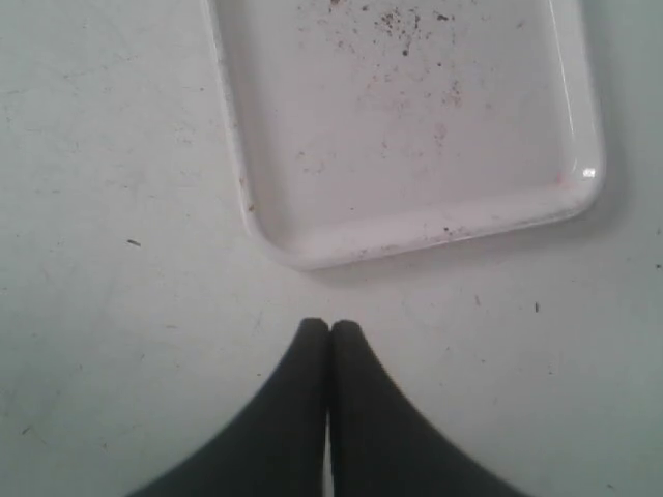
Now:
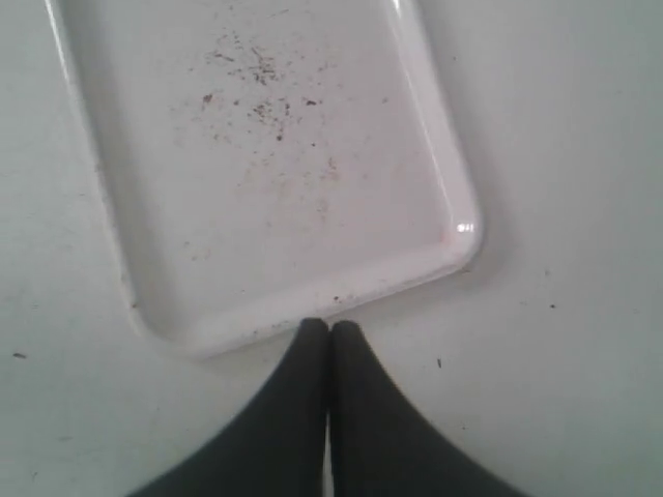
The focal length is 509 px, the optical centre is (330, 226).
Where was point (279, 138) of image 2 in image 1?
[404, 53]
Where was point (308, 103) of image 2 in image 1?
[439, 17]
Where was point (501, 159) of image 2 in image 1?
[633, 104]
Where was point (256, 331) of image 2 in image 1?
[363, 251]
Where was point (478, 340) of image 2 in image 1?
[580, 288]
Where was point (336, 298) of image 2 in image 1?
[446, 229]
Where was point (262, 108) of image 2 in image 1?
[391, 17]
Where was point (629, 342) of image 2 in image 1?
out of view
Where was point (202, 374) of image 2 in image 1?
[305, 285]
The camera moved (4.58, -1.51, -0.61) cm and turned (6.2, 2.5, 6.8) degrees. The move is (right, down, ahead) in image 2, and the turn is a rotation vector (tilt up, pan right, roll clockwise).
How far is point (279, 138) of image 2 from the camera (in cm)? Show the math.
In image 1: (404, 53)
Lens distortion: small
Without the rotation = (404, 53) rotated by (-6.2, -2.5, -6.8) degrees = (363, 107)
Shift in x = 363 − 279 = 84 px
Pixels from centre = 363 − 330 = 33 px
Depth = (focal length × move right − pixels from centre × move ahead) ÷ shift = (509 × 4.58 − 33 × (-0.61)) ÷ 84 = (2331.22 − (-20.13)) ÷ 84 = 2351.35 ÷ 84 = 28.0 cm
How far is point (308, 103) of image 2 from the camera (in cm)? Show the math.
In image 1: (439, 17)
Lens distortion: small
Without the rotation = (439, 17) rotated by (-6.2, -2.5, -6.8) degrees = (391, 71)
Shift in x = 391 − 308 = 83 px
Pixels from centre = 391 − 330 = 61 px
Depth = (focal length × move right − pixels from centre × move ahead) ÷ shift = (509 × 4.58 − 61 × (-0.61)) ÷ 83 = (2331.22 − (-37.21)) ÷ 83 = 2368.43 ÷ 83 = 28.5 cm
